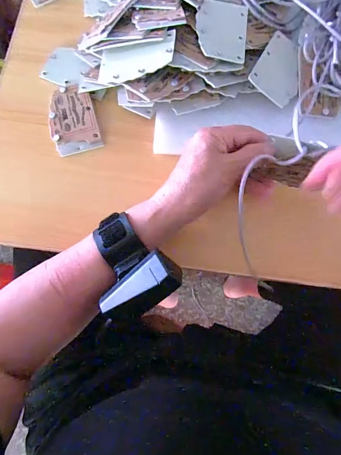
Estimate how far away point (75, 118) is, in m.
0.341
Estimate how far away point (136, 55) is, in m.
0.311
